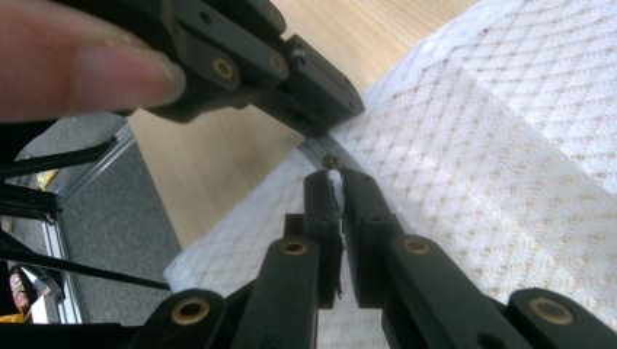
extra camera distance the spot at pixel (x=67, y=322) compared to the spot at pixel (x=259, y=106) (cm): 81
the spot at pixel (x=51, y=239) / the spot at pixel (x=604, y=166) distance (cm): 136
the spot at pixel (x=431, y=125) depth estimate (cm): 13
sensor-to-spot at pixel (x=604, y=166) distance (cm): 10
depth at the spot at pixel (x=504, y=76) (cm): 12
